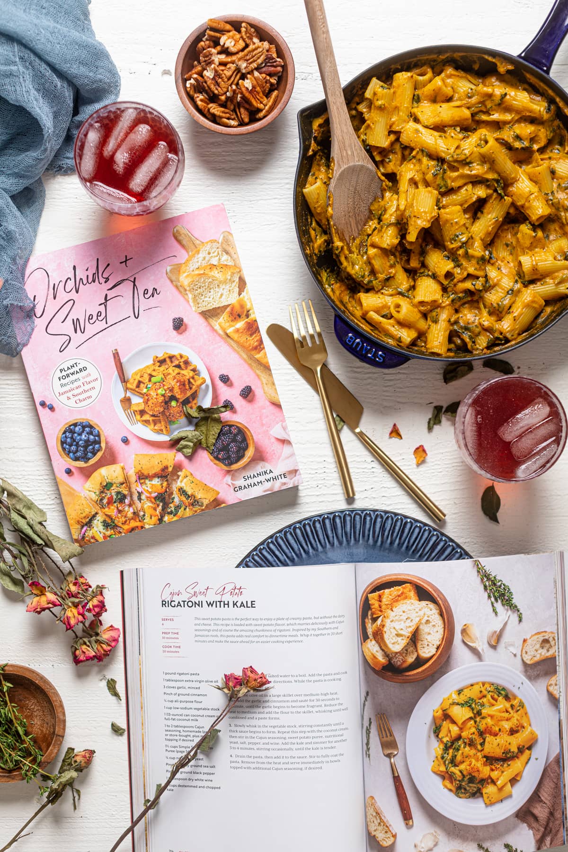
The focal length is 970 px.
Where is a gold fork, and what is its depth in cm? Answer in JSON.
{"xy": [316, 362], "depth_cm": 87.3}
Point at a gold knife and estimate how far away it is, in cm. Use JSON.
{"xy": [350, 415], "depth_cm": 87.4}
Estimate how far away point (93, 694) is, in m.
0.876
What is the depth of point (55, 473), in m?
0.876
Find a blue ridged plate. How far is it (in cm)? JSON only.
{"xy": [354, 541], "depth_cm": 85.9}
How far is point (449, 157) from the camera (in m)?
0.797
